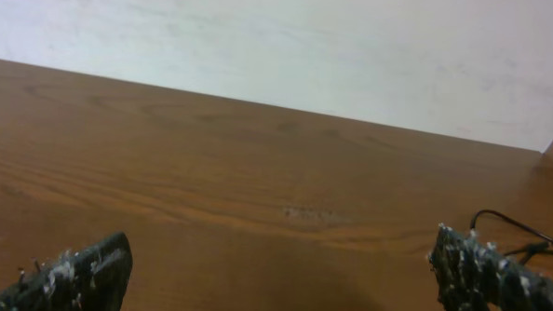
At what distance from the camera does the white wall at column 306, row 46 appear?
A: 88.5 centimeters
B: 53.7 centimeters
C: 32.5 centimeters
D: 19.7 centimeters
B
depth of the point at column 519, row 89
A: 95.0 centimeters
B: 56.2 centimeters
B
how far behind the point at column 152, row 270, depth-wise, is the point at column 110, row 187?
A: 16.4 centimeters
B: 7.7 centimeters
B
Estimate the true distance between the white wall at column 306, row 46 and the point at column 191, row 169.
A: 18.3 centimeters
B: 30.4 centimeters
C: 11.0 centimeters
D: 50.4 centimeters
B
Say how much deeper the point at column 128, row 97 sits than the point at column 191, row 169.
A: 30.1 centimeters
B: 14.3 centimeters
B
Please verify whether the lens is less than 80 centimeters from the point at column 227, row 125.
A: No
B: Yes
B
